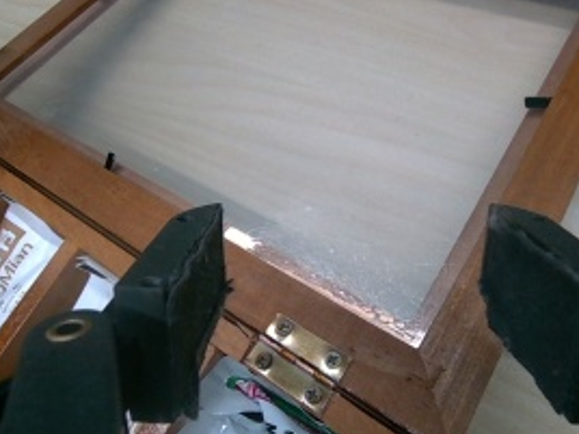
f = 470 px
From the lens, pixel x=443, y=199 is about 176 mm away.
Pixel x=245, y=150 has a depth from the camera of 214 mm.
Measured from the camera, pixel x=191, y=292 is 77 mm away.
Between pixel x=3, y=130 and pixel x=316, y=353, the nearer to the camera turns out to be pixel x=316, y=353.
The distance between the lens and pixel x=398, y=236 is 176 mm.
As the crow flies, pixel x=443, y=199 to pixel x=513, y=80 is 59 mm.
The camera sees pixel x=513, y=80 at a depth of 184 mm.
